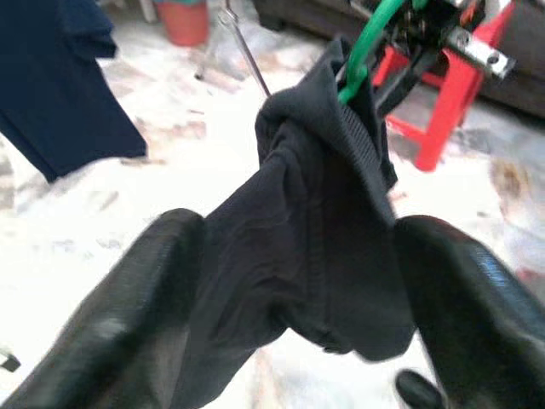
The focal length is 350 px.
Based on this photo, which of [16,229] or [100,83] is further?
[16,229]

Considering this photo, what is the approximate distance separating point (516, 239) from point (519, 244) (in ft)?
0.056

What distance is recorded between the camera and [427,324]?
8.0 cm

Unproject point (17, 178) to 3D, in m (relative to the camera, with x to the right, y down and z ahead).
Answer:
(-0.852, -0.082, 1.115)

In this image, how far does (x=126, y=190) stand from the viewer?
1084 millimetres

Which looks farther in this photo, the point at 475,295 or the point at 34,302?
the point at 34,302

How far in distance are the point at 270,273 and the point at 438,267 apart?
0.340ft

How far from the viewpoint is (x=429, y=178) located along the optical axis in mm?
1127

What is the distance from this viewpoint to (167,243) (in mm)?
73

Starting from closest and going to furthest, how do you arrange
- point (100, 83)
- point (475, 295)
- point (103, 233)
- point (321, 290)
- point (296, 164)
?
point (475, 295), point (296, 164), point (321, 290), point (100, 83), point (103, 233)

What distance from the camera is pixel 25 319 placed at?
854 mm

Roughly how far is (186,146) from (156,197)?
0.230 m

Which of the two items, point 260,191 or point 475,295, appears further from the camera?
point 260,191

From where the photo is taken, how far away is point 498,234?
1.003 metres

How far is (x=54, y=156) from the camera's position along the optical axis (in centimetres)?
92.7

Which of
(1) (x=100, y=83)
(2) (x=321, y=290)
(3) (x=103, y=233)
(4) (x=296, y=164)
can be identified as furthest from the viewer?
(3) (x=103, y=233)

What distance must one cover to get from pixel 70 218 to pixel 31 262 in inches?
6.13

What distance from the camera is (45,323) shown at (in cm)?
85.0

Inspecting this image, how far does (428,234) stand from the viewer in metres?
0.082

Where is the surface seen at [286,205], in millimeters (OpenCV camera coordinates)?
(4, 1, 144)

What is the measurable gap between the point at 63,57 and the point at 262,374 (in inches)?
31.80

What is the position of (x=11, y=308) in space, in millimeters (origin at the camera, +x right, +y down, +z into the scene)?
(-680, 269, 870)

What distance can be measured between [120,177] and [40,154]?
248 millimetres
